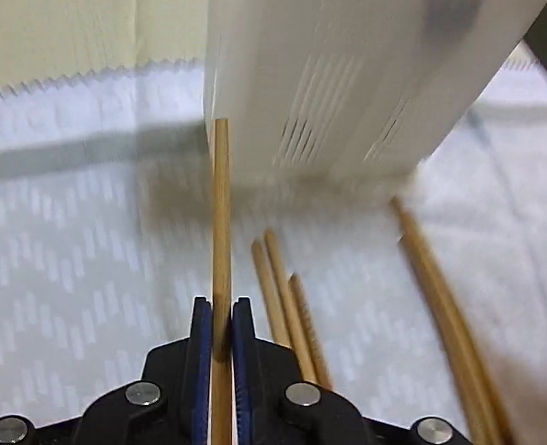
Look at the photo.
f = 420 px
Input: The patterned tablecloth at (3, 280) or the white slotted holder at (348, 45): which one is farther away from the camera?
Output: My answer is the patterned tablecloth.
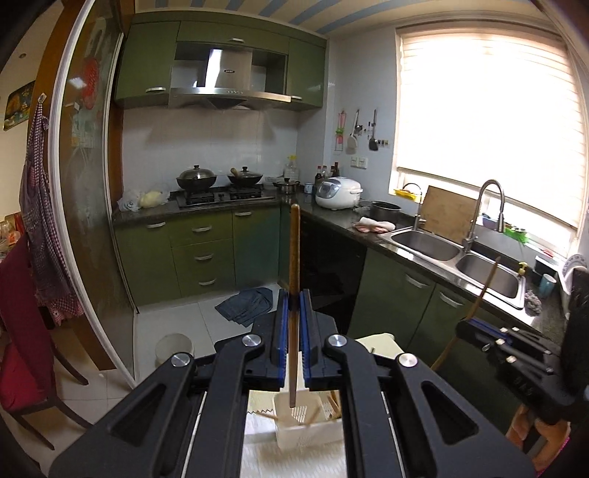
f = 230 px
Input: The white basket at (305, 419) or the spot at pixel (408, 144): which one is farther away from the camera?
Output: My answer is the spot at pixel (408, 144).
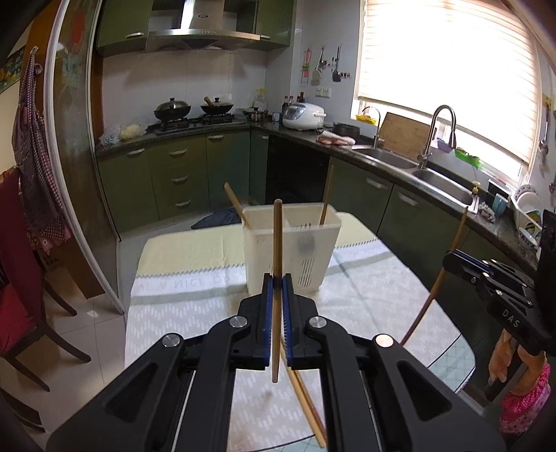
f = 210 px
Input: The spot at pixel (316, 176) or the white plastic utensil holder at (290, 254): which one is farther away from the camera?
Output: My answer is the spot at pixel (316, 176).
